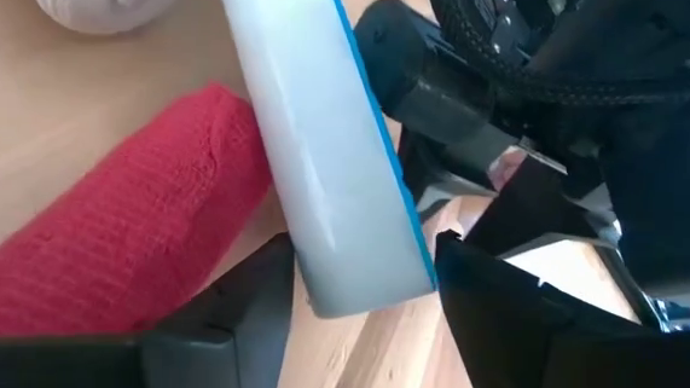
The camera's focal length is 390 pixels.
A hand reaching in from which edge of the photo is more likely to knock the red roll, right or left?
a: right
b: left
=> b
If one sentence says the red roll is not left of centre and another says the red roll is not right of centre, which sentence is wrong, the first or the second?
a: the second
b: the first
=> b
